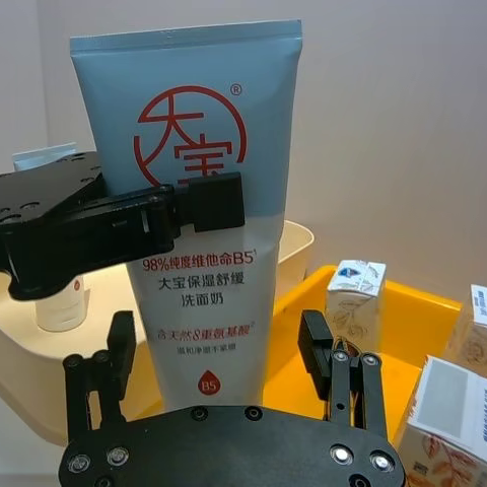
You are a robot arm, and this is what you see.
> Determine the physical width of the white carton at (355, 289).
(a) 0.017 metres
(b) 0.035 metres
(b) 0.035 metres
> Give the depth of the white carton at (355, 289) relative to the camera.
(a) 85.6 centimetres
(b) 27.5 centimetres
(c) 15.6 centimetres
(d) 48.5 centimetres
(b) 27.5 centimetres
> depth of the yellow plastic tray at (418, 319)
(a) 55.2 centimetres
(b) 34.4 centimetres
(b) 34.4 centimetres
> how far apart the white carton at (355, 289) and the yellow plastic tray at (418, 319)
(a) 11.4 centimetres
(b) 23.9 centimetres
(a) 11.4 centimetres
